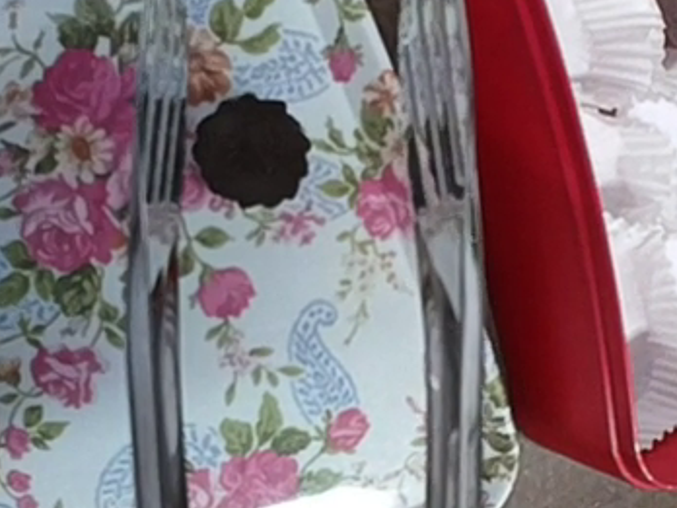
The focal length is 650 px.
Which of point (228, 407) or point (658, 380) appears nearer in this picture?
point (228, 407)

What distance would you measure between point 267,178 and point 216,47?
0.143 ft

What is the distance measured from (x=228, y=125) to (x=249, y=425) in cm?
8.3

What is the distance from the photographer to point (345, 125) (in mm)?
192

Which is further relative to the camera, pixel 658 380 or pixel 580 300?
pixel 658 380

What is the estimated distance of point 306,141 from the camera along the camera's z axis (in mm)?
175

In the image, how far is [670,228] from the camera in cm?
20.6

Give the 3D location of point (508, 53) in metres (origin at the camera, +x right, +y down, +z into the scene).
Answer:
(0.045, -0.053, 0.165)

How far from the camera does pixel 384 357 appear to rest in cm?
19.3

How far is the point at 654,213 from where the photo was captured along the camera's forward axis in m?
0.20

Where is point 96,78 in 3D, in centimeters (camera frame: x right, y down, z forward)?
(-6.7, -5.0, 17.2)

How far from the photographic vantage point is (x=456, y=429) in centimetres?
7.0

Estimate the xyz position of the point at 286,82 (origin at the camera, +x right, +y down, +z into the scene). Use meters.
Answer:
(-0.015, -0.050, 0.188)

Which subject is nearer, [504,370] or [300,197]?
[300,197]

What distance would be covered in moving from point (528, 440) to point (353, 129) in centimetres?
11.8

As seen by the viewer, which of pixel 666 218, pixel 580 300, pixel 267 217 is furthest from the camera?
pixel 666 218

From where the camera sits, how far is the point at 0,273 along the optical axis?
0.532 feet

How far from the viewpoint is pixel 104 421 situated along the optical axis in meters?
0.17

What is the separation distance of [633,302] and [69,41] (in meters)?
0.20

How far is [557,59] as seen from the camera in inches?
5.92

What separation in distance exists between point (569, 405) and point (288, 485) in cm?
8.5

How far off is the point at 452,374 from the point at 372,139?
12.9 centimetres

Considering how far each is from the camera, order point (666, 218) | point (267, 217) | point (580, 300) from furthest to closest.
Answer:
1. point (666, 218)
2. point (267, 217)
3. point (580, 300)
